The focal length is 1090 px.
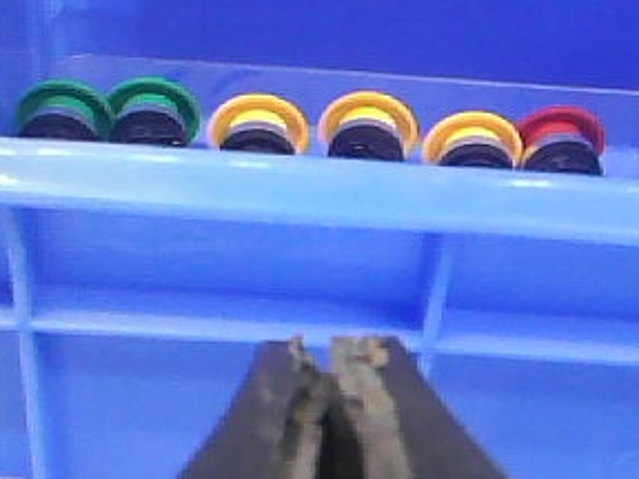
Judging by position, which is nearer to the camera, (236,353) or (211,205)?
(211,205)

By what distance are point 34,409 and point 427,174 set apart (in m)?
0.078

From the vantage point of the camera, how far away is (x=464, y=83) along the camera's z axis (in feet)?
1.640

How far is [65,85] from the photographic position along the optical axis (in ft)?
1.311

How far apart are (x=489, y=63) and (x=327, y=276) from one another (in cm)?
34.1

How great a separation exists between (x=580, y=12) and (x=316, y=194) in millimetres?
351

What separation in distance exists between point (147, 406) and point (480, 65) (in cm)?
33.8

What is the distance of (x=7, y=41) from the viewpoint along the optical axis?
1.335 ft

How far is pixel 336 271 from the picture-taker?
0.563ft

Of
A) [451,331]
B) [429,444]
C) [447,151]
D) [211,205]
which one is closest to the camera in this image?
[429,444]

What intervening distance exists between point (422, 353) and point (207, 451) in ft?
0.285

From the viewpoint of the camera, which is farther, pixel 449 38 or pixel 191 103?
pixel 449 38

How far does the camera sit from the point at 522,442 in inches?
7.76

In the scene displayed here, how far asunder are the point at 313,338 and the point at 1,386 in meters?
0.055

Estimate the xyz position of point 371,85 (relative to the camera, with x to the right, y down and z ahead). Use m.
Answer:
(0.024, -0.070, 0.493)

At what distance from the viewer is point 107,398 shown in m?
0.189

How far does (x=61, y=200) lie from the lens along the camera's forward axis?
0.505ft

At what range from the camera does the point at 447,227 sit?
0.521 feet

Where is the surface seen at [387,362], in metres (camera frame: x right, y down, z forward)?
(0.007, 0.013, 0.114)

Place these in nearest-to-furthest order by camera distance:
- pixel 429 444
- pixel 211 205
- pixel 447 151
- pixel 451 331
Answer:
pixel 429 444 < pixel 211 205 < pixel 451 331 < pixel 447 151

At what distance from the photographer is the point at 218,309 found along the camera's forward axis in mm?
176

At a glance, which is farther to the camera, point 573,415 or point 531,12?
point 531,12

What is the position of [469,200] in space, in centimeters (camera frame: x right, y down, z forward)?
(2.2, -0.6, 16.1)
